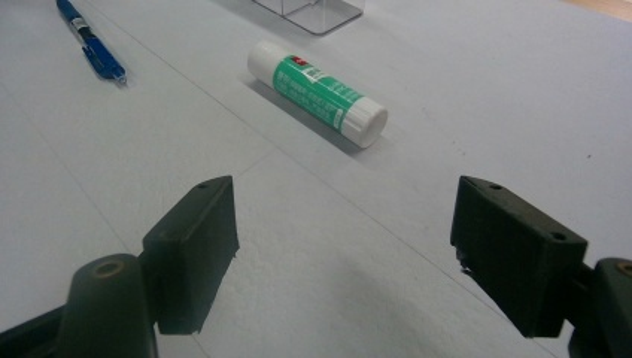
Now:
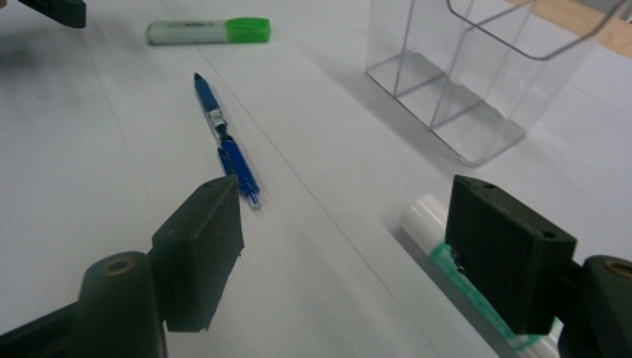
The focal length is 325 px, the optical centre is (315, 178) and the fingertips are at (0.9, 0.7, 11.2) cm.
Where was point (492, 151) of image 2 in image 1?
[333, 24]
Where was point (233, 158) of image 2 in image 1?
[97, 52]
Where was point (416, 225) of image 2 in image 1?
[259, 63]
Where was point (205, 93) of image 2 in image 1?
[66, 7]
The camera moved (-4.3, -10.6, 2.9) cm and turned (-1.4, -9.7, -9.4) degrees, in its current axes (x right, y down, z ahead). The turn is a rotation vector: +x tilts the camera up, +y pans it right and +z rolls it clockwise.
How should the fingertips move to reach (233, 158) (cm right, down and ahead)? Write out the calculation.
Match in image 1: (97, 52)
Lens distortion: small
Corrected for the turn = (97, 52) rotated by (1.4, 9.7, 9.4) degrees = (189, 27)
Parallax in y = 27 - 158 = -131 px
Pixels from centre = 27 - 178 = -151 px
Depth = (focal length * move down - pixels from centre * move ahead) / parallax = (325 * (-10.6) - (-151) * 2.9) / (-131) = (-3445 - (-437.9)) / (-131) = -3007.1 / (-131) = 23.0 cm
Right of the camera = (x - centre x) * depth / focal length = (233 - 315) * 23.0 / 325 = -5.8 cm
Down from the camera = (y - centre y) * depth / focal length = (158 - 178) * 23.0 / 325 = -1.4 cm
Offset = (right, down, depth) - fingertips = (-5.8, -1.4, 23.0) - (0.9, 0.7, 11.2) = (-6.7, -2.1, 11.8) cm
Between the fingers? no
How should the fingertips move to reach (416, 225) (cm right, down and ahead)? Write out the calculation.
Match in image 1: (259, 63)
Lens distortion: small
Corrected for the turn = (259, 63) rotated by (1.4, 9.7, 9.4) degrees = (334, 52)
Parallax in y = 52 - 225 = -173 px
Pixels from centre = 52 - 178 = -126 px
Depth = (focal length * move down - pixels from centre * move ahead) / parallax = (325 * (-10.6) - (-126) * 2.9) / (-173) = (-3445 - (-365.4)) / (-173) = -3079.6 / (-173) = 17.8 cm
Right of the camera = (x - centre x) * depth / focal length = (416 - 315) * 17.8 / 325 = 5.5 cm
Down from the camera = (y - centre y) * depth / focal length = (225 - 178) * 17.8 / 325 = 2.6 cm
Offset = (right, down, depth) - fingertips = (5.5, 2.6, 17.8) - (0.9, 0.7, 11.2) = (4.6, 1.9, 6.6) cm
Between the fingers? no
